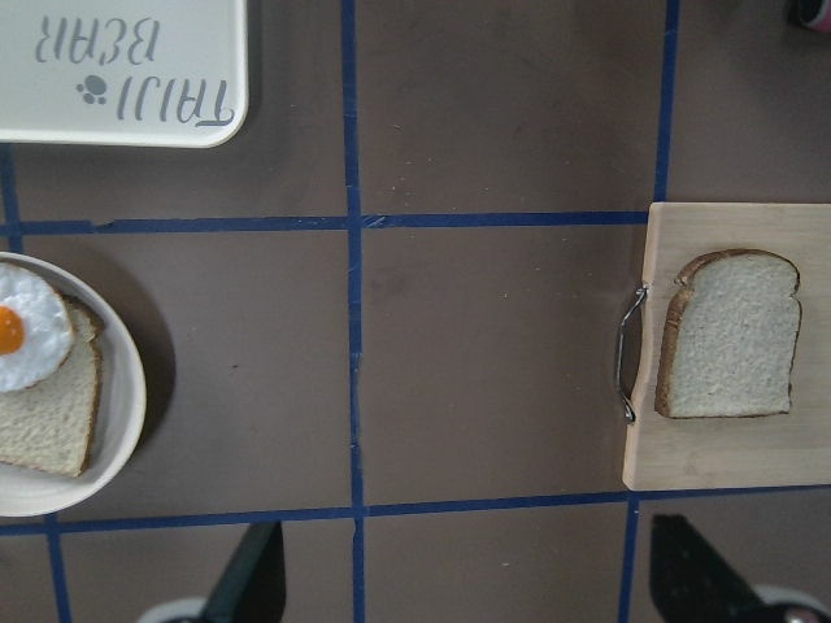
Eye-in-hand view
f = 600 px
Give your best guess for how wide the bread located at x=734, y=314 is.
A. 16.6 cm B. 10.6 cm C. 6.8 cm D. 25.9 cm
B. 10.6 cm
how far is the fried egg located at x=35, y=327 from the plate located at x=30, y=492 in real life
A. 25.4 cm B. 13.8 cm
B. 13.8 cm
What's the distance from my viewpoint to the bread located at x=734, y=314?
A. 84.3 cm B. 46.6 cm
B. 46.6 cm
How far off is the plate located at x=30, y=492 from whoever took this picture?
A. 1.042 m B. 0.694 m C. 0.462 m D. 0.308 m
C. 0.462 m
